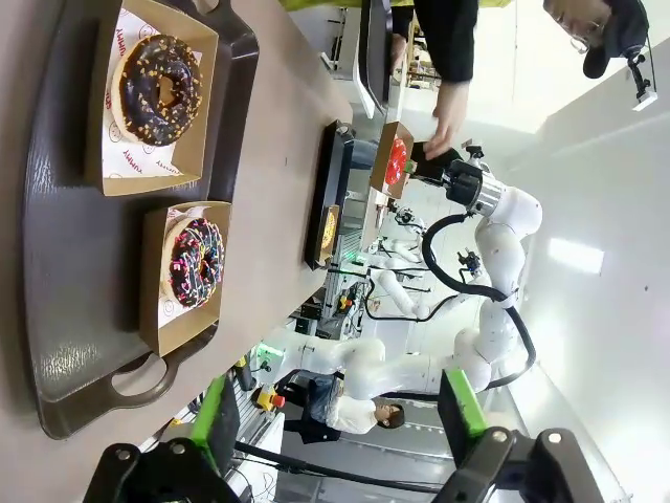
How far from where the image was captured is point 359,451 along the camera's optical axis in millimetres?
4000

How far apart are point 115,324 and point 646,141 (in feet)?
9.112

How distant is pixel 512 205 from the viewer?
2.480ft

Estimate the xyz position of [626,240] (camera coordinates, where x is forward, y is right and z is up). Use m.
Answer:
(1.986, 1.936, 0.105)

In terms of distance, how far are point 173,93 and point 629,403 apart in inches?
96.09

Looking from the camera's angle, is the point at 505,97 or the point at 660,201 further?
the point at 505,97

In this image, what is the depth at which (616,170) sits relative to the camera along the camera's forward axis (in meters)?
2.184

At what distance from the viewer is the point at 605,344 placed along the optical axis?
6.645 ft

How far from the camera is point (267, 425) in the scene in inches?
50.17

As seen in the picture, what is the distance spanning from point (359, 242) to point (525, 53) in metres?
3.689

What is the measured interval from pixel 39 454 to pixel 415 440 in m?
4.718

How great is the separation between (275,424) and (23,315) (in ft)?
4.191

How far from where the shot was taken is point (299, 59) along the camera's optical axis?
0.630 m

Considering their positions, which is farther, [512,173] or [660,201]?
[512,173]

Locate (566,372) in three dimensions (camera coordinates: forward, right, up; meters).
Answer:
(2.484, 1.817, -0.907)

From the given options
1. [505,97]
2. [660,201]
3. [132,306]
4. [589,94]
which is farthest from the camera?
[505,97]

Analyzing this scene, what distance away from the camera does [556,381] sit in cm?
261.2

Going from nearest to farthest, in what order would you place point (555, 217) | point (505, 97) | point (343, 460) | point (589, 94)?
point (589, 94), point (555, 217), point (343, 460), point (505, 97)

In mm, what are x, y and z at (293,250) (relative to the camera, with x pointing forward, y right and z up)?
(841, -91, 12)

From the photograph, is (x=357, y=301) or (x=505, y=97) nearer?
(x=357, y=301)

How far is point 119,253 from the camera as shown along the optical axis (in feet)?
0.977

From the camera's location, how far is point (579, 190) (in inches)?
110.48

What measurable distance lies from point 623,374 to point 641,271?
2.063ft
